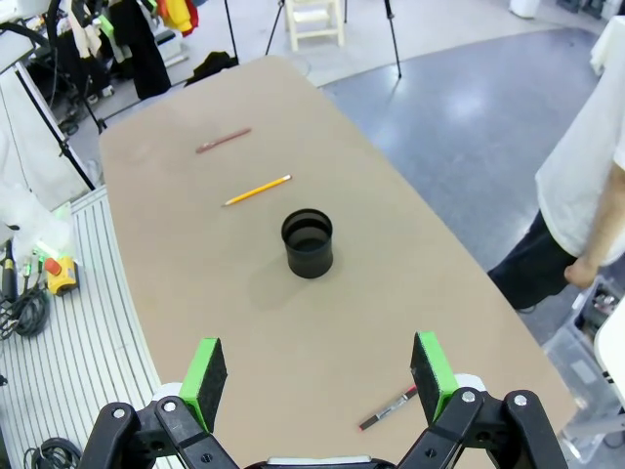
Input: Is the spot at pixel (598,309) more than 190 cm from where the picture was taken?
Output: No.
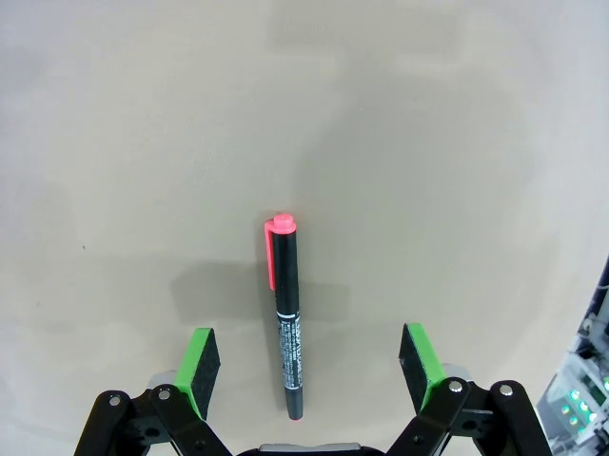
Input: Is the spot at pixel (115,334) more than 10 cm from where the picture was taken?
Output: Yes.
